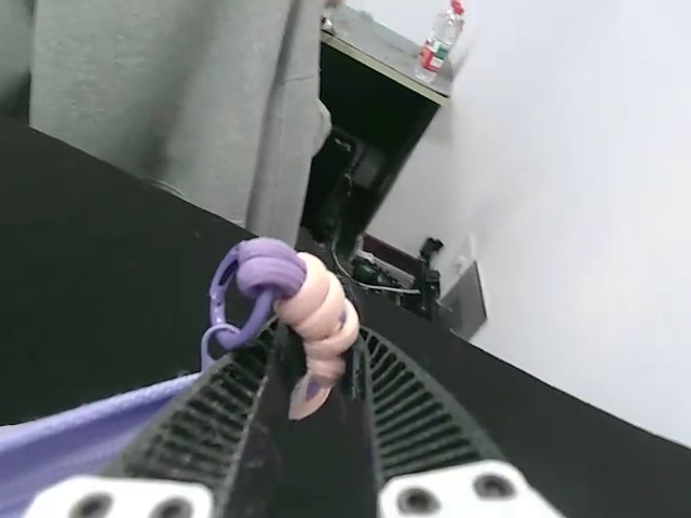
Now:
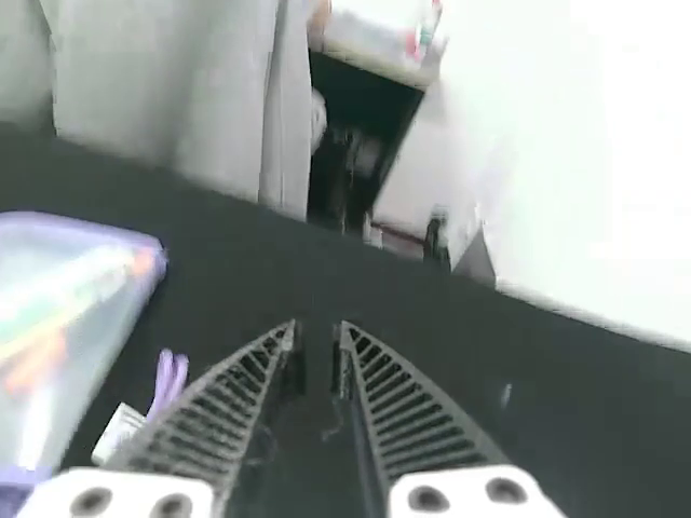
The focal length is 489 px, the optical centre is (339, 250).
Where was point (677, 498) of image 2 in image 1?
out of view
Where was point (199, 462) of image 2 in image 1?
on the gripper
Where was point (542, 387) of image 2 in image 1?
[577, 450]
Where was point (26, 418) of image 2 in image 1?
out of view
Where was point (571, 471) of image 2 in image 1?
out of view
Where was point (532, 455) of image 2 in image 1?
out of view
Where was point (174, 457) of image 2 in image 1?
on the gripper
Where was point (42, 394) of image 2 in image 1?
out of view
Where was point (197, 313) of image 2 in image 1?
[169, 290]
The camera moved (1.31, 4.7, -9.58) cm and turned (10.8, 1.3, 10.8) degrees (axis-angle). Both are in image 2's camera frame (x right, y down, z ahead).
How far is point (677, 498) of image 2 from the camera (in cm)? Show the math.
Same point in image 1: out of view, so can't triangulate
Estimated depth ~ 33.7 cm
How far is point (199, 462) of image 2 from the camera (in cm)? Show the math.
Same point in image 1: it moves with the camera, so can't triangulate
Estimated depth ~ 8.4 cm
